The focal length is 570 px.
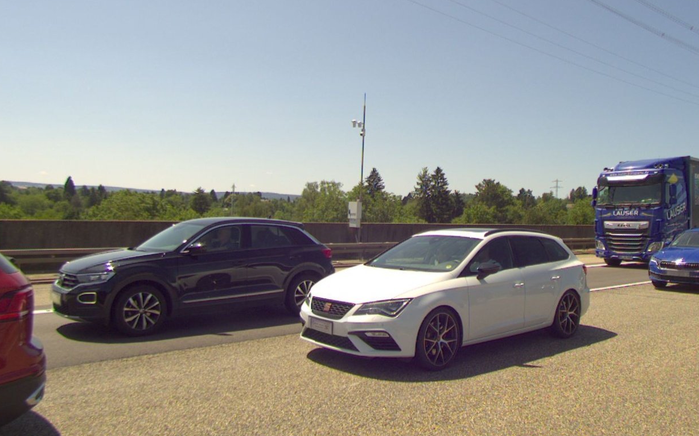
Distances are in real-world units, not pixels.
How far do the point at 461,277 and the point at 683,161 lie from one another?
17567 millimetres

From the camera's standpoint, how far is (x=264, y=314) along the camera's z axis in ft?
29.8

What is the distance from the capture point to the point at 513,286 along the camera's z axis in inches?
260

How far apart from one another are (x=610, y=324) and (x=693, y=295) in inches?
195

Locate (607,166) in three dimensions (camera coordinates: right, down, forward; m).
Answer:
(9.46, -1.82, 20.59)

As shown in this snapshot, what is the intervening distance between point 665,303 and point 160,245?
9.10 meters

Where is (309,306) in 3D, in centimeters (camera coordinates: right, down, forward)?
(-44, 94, 621)

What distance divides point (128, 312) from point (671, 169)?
18.5 m

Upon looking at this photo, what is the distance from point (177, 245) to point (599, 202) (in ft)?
57.1

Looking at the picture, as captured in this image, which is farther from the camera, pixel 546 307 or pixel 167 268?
pixel 167 268

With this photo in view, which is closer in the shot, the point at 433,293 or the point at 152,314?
the point at 433,293

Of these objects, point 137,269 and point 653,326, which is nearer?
point 137,269

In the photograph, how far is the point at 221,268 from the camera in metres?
8.01

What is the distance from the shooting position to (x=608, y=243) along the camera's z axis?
20204mm

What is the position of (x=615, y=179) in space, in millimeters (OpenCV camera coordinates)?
(9529, -1332, 20114)

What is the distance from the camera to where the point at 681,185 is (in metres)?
19.0

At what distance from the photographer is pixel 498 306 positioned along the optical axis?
21.0ft

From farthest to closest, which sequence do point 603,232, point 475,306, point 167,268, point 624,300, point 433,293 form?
point 603,232 → point 624,300 → point 167,268 → point 475,306 → point 433,293

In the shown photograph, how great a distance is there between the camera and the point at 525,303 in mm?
6741

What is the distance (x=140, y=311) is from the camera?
7.39 metres

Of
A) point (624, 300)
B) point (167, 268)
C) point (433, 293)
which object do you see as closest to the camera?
point (433, 293)

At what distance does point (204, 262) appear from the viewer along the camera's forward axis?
7896 mm

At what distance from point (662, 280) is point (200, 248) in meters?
11.2
